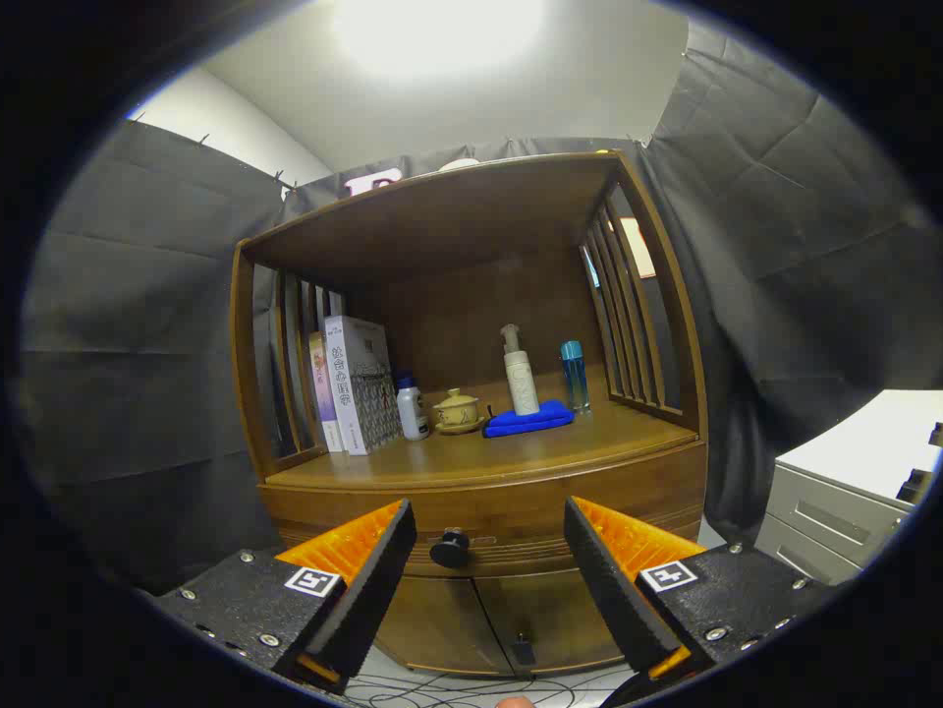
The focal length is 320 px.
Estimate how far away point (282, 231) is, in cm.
33.8
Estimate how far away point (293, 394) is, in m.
0.446
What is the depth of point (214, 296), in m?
0.750
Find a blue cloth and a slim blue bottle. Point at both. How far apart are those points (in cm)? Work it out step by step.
Blue cloth: pixel (512, 424), depth: about 47.6 cm
Slim blue bottle: pixel (574, 362), depth: about 53.1 cm
Gap across the image: about 15.4 cm
Depth gap = 53.1 - 47.6 = 5.5 cm
Distance = sqrt(gap across the image^2 + depth gap^2) = sqrt(15.4^2 + 5.5^2) = 16.4 cm
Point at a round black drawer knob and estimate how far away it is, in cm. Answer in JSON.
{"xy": [451, 547], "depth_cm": 25.5}
